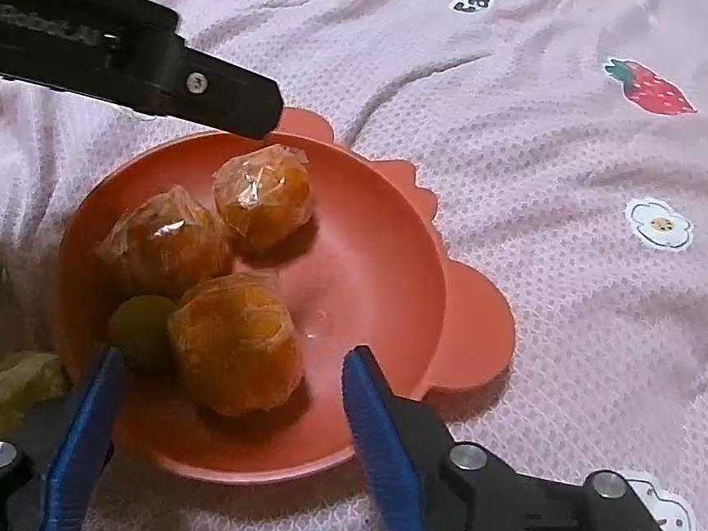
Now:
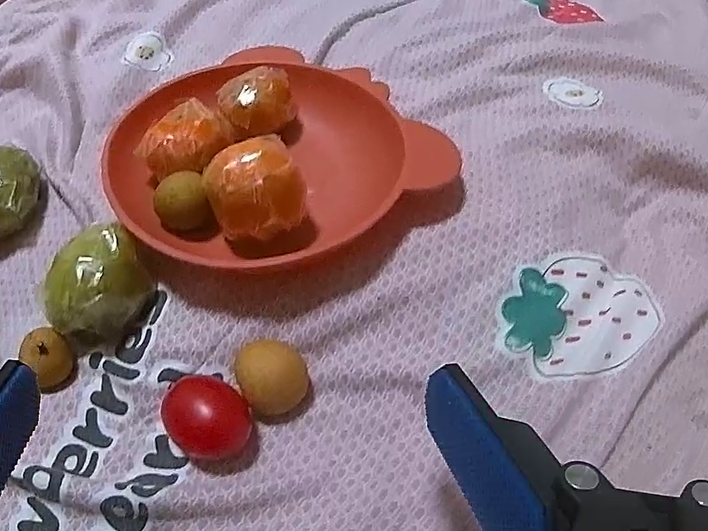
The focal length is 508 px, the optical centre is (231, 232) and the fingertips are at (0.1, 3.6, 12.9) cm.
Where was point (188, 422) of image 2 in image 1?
out of view
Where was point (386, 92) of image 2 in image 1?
[432, 204]
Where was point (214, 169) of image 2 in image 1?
[179, 322]
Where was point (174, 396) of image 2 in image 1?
out of view
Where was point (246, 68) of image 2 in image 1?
[257, 143]
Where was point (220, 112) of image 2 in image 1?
[213, 208]
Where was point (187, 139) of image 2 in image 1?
[159, 253]
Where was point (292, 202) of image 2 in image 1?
[276, 380]
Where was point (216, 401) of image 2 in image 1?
out of view
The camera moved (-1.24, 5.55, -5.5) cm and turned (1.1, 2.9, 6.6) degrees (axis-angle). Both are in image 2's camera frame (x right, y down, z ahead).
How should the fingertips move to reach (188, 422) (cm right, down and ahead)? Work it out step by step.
In image 1: out of view, so can't triangulate
Depth by eye ≈ 15.6 cm
Right of the camera ≈ -1.4 cm
Down from the camera ≈ 6.2 cm
Offset = (right, down, depth) − fingertips = (-1.4, 6.2, 15.6) − (0.1, 3.6, 12.9) = (-1.5, 2.6, 2.7) cm
Between the fingers? no
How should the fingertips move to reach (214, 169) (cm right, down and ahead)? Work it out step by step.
In image 1: (179, 322)
Lens distortion: small
Corrected for the turn = (179, 322) rotated by (-1.1, -2.9, -6.6) degrees = (164, 340)
Parallax in y = 340 − 169 = 171 px
Pixels from centre = 340 − 232 = 108 px
Depth = (focal length × move down − pixels from centre × move ahead) ÷ parallax = (508 × 5.55 − 108 × (-5.5)) ÷ 171 = (2819.4 − (-594)) ÷ 171 = 3413.4 ÷ 171 = 20.0 cm
Right of the camera = (x − centre x) × depth ÷ focal length = (214 − 231) × 20.0 ÷ 508 = -0.7 cm
Down from the camera = (y − centre y) × depth ÷ focal length = (169 − 232) × 20.0 ÷ 508 = -2.5 cm
Offset = (right, down, depth) − fingertips = (-0.7, -2.5, 20.0) − (0.1, 3.6, 12.9) = (-0.8, -6.1, 7.1) cm
Between the fingers? no
